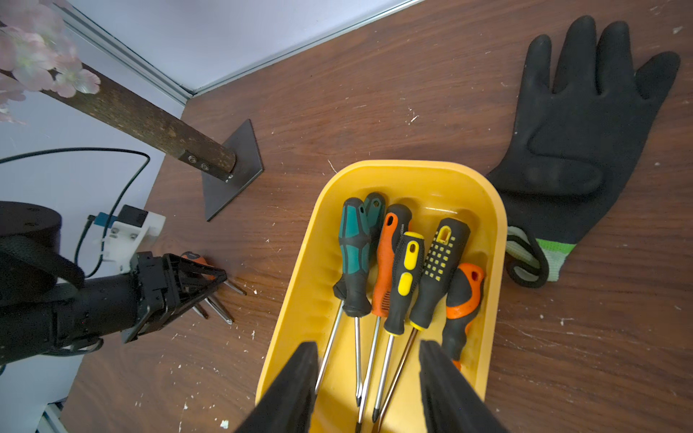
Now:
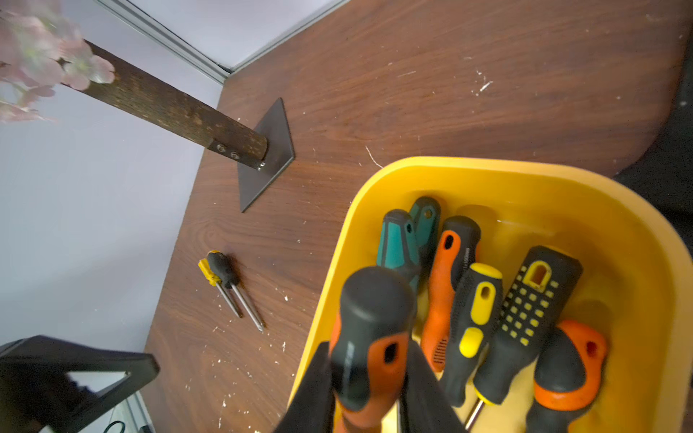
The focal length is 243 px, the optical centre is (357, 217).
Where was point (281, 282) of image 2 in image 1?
[250, 278]
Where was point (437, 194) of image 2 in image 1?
[382, 190]
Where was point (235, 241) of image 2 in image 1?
[198, 248]
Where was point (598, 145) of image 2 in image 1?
[479, 157]
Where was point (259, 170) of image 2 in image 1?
[227, 182]
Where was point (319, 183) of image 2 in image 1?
[288, 190]
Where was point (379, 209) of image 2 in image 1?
[340, 201]
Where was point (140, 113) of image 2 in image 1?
[118, 121]
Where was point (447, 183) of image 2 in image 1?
[387, 180]
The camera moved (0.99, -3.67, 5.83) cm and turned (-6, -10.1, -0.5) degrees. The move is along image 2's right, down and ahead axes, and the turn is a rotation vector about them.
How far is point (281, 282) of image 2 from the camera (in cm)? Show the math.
Match in image 1: (250, 278)
Lens distortion: small
Without the rotation = (250, 278) rotated by (6, 10.1, 0.5) degrees = (299, 248)
Disparity in y = 248 - 282 = -34 px
Pixels from centre = 248 - 217 = 31 px
Depth = (focal length · move down - pixels from centre · move ahead) / disparity = (243 · (-3.67) - 31 · 5.83) / (-34) = (-891.81 - 180.73) / (-34) = -1072.54 / (-34) = 31.5 cm
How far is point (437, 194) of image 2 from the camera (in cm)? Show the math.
Match in image 1: (382, 190)
Lens distortion: small
Without the rotation = (382, 190) rotated by (6, 10.1, 0.5) degrees = (428, 163)
Disparity in y = 163 - 194 = -31 px
Pixels from centre = 163 - 217 = -54 px
Depth = (focal length · move down - pixels from centre · move ahead) / disparity = (243 · (-3.67) - (-54) · 5.83) / (-31) = (-891.81 - (-314.82)) / (-31) = -576.99 / (-31) = 18.6 cm
